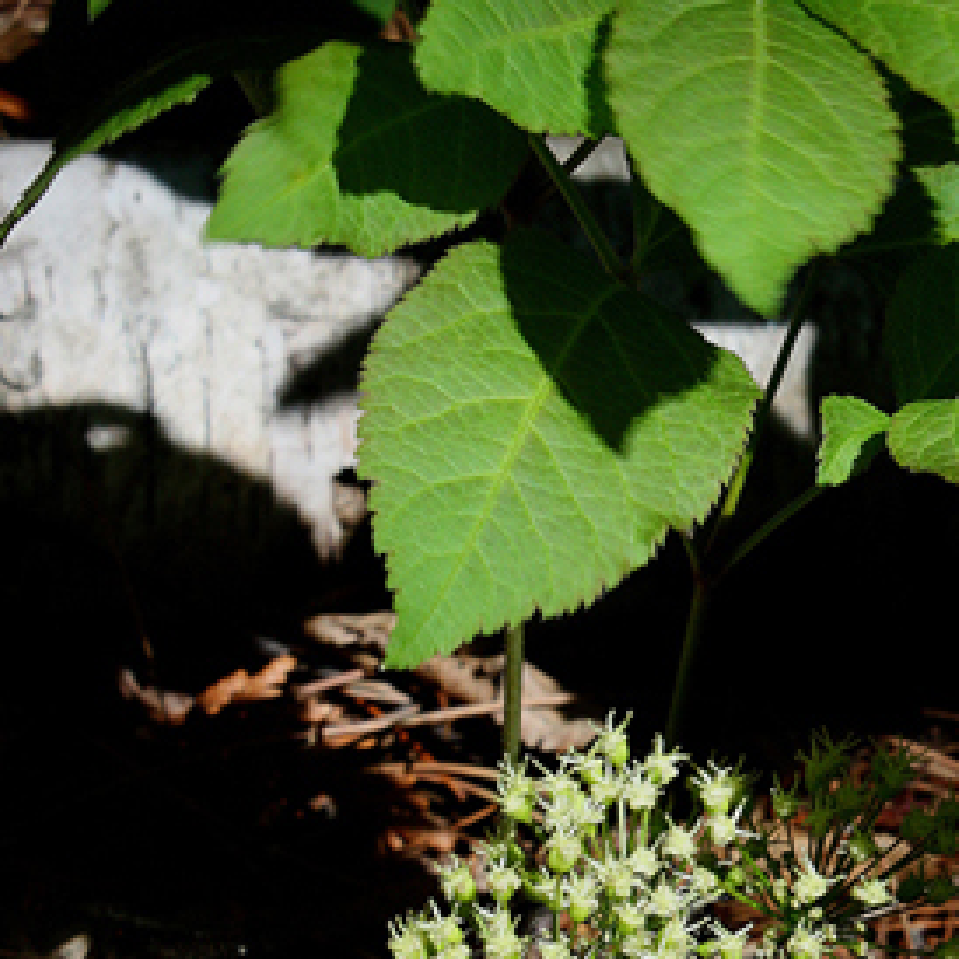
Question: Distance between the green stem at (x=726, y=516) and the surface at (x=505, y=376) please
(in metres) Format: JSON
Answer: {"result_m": 0.056}

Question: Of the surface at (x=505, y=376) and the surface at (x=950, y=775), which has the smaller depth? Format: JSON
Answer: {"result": "surface at (x=505, y=376)"}

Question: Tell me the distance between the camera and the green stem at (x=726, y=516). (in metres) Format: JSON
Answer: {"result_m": 0.376}

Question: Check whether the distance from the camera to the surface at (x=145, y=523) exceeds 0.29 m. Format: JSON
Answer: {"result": true}

